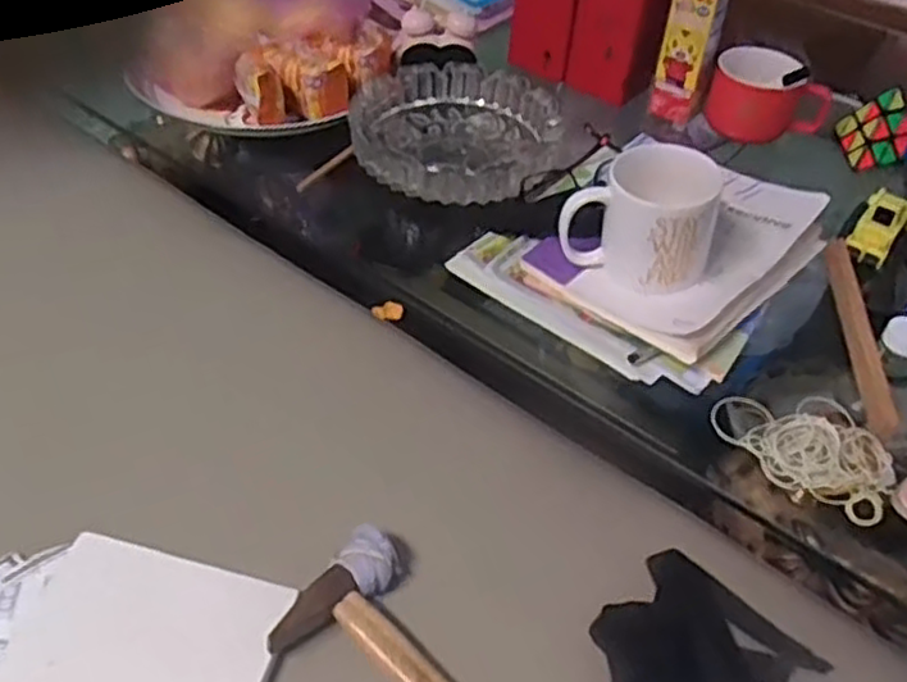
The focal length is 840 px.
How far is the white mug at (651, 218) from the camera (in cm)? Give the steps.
Edges: (558, 218), (717, 218)
Real size ≈ 13.8 cm
Size in the image = 717 - 558 = 159 px
Distance from the camera = focal length · real size / size in the image = 840 · 13.8 / 159 = 72.9 cm
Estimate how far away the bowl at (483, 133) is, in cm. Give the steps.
Edges: (350, 136), (590, 136)
Real size ≈ 25.6 cm
Size in the image = 590 - 350 = 240 px
Distance from the camera = focal length · real size / size in the image = 840 · 25.6 / 240 = 89.6 cm
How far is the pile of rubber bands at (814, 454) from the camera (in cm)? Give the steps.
Edges: (733, 395), (879, 524)
Real size ≈ 15.1 cm
Size in the image = √((879 - 733)² + (524 - 395)²) = 195 px
Distance from the camera = focal length · real size / size in the image = 840 · 15.1 / 195 = 65.0 cm
